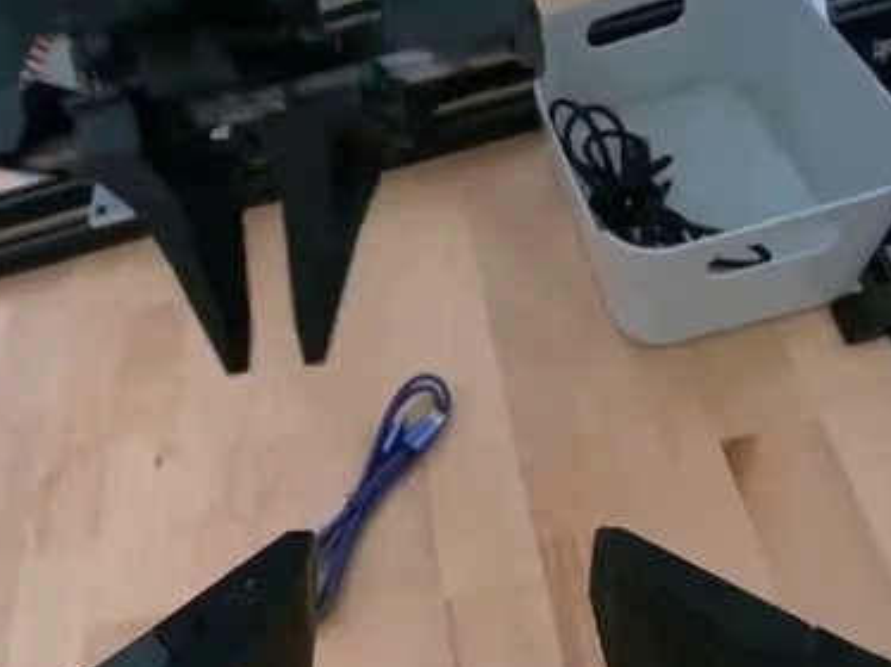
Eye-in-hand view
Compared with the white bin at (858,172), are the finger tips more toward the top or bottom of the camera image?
bottom
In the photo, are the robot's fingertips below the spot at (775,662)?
no
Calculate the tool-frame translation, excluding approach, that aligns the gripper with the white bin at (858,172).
right by 21.5 cm and up by 4.7 cm
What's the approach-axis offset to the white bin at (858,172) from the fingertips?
29.2 cm
